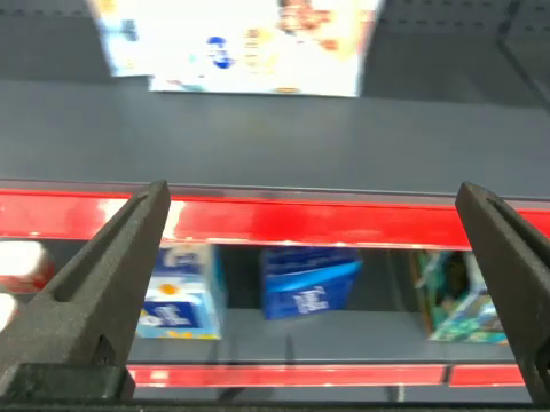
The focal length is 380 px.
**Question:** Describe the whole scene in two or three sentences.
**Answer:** The camera looks at dark grey store-style shelves with bright red strips along their front edges. A few packaged items sit on the lower shelf, including a blue and white pack, a dark blue pack and a greenish pack, while part of a pale, colourful package shows on the shelf above. Two dark gripper fingers reach in from the left and right sides.

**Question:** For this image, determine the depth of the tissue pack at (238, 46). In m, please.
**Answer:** 0.34 meters

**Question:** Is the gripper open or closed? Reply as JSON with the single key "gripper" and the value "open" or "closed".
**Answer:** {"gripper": "open"}

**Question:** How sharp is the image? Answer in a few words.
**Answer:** Rather blurry, especially the packages

